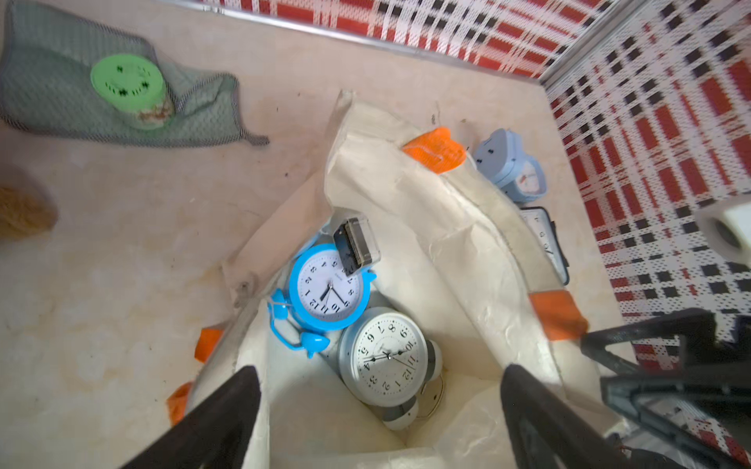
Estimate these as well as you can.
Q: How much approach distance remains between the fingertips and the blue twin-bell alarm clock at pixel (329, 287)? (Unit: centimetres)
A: roughly 21.5 cm
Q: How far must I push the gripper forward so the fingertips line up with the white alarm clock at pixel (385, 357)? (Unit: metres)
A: roughly 0.169 m
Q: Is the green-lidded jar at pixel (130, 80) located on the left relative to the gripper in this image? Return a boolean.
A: true
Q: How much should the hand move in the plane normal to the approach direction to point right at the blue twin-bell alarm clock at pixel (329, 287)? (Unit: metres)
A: left by 0.066 m and down by 0.130 m
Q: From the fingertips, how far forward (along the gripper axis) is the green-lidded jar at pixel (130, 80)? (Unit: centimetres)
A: roughly 29.9 cm
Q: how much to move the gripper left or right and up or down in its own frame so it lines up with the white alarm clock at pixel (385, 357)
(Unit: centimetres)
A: right by 0.8 cm and down by 19.6 cm
